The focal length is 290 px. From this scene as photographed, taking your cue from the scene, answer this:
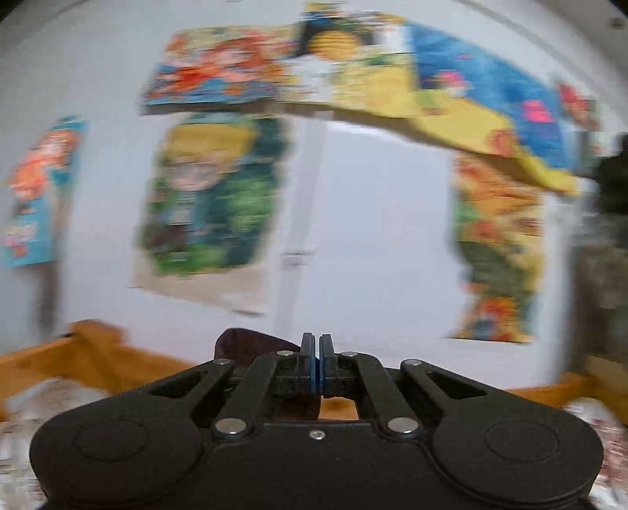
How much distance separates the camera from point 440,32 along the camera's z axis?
19.17 inches

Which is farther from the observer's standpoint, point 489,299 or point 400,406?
point 489,299

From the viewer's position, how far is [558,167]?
504 millimetres

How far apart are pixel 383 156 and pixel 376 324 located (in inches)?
11.79

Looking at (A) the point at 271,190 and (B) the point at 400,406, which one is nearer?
(B) the point at 400,406

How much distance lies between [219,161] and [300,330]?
0.33 m

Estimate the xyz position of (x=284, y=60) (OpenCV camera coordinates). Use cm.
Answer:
(-6.6, -41.5, 46.8)

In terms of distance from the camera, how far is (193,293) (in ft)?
1.55

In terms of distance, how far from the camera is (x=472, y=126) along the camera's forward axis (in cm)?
49.0

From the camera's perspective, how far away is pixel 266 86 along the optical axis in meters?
0.47

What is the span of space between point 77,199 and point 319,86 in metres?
0.55

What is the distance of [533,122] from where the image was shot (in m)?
0.50

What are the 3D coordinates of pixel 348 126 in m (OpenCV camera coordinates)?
(0.055, -0.265, 0.488)

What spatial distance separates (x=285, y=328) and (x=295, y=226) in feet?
0.56

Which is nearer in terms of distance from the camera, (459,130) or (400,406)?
(400,406)

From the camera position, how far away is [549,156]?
1.648 ft

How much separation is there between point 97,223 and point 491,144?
817mm

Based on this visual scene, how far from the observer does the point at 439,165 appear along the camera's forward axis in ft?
1.64

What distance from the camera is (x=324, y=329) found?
0.49 m

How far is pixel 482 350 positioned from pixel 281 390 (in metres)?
0.55

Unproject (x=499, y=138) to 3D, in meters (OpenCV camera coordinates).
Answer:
(0.389, -0.285, 0.495)
